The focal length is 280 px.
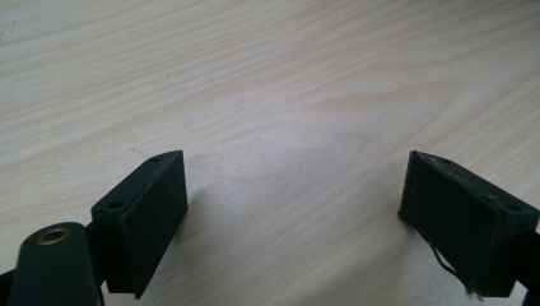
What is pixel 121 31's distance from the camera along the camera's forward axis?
0.495 feet

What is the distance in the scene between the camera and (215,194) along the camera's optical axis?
106 millimetres

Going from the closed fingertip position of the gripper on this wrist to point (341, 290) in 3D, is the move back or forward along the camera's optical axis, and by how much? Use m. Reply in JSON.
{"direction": "back", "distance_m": 0.023}

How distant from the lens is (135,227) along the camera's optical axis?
6.2 centimetres

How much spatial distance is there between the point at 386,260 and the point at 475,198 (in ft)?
0.14

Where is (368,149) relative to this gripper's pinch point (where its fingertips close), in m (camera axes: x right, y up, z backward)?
(0.031, 0.009, -0.001)

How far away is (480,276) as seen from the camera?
0.06m

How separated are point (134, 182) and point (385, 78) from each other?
0.12 meters

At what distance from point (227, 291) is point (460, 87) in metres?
0.14

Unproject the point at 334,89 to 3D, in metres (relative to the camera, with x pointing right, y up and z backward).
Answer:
(0.030, 0.030, -0.129)

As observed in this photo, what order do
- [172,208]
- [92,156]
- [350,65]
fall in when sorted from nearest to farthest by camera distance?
[172,208], [92,156], [350,65]

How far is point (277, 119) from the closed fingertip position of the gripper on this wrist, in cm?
2.5

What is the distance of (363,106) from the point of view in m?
0.12

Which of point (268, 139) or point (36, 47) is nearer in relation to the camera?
point (268, 139)

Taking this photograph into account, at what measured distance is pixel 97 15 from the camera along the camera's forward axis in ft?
0.52

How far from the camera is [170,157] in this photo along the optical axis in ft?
0.27

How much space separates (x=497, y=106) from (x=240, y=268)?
0.432 feet

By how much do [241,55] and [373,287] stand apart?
0.12 metres

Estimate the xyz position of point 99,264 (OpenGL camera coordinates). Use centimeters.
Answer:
(-3.7, -2.4, -6.0)

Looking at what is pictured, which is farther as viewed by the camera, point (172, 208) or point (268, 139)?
point (268, 139)

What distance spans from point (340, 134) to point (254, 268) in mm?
64

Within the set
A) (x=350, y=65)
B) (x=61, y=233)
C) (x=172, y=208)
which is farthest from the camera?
(x=350, y=65)

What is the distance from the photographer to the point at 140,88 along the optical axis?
0.431ft

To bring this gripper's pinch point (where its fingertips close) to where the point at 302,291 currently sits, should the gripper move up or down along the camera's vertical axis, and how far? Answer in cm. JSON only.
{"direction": "down", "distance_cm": 3.8}

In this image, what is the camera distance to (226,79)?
0.13m

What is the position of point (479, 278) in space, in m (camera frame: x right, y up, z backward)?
(0.047, -0.028, -0.062)
